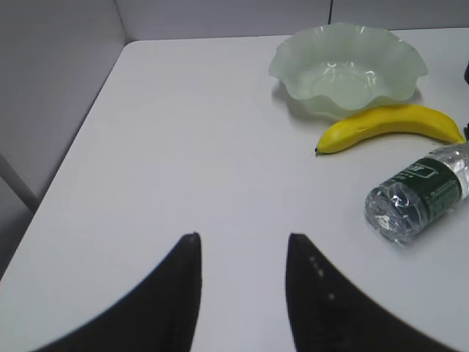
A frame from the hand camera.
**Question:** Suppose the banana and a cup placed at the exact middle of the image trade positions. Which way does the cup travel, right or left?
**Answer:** right

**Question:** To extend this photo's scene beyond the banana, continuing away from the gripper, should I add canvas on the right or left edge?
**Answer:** right

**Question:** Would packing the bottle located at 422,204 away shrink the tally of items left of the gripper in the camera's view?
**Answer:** no

